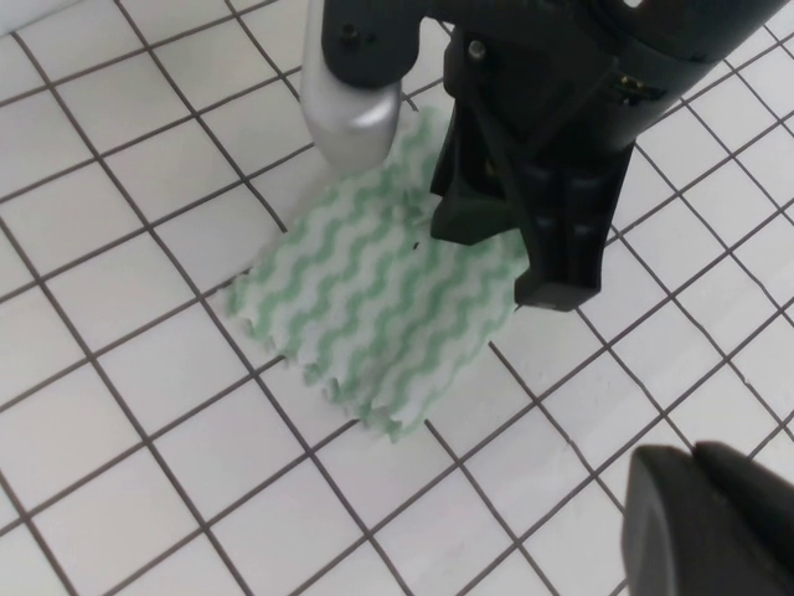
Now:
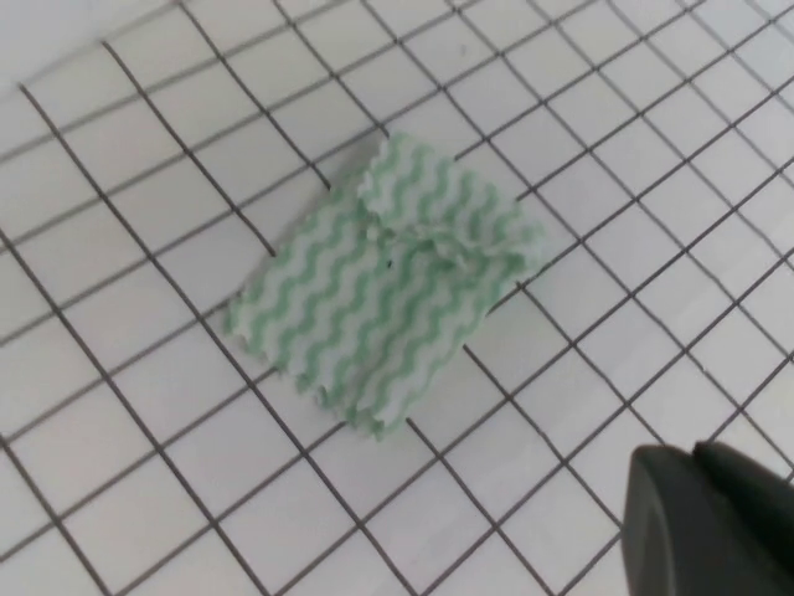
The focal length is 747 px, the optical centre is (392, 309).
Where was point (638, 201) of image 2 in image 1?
[681, 196]
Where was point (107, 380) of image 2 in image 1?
[92, 361]
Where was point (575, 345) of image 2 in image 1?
[609, 348]
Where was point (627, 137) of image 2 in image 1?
[670, 126]
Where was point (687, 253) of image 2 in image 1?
[731, 255]
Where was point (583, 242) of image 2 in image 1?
[621, 237]
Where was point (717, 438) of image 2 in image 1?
[757, 455]
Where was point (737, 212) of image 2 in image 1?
[784, 214]
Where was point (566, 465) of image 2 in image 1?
[596, 478]
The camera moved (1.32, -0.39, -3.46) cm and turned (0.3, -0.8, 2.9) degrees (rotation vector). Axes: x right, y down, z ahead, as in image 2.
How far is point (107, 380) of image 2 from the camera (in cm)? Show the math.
Match in image 1: (92, 361)
Lens distortion: small
Corrected for the turn = (92, 361) rotated by (-0.3, 0.8, -2.9) degrees = (107, 379)
Parallax in y = 379 - 380 = -1 px, too small to triangulate
Estimated depth ≈ 33.4 cm
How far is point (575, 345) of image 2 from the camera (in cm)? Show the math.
Match in image 1: (609, 348)
Lens distortion: small
Corrected for the turn = (609, 348) rotated by (-0.3, 0.8, -2.9) degrees = (622, 341)
Parallax in x = 622 - 575 = 47 px
Pixels from centre = 622 - 392 = 230 px
Depth = (focal length * move right - pixels from centre * move ahead) / parallax = (747 * 1.32 - 230 * (-3.46)) / 47 = (986.04 - (-795.8)) / 47 = 1781.84 / 47 = 37.9 cm
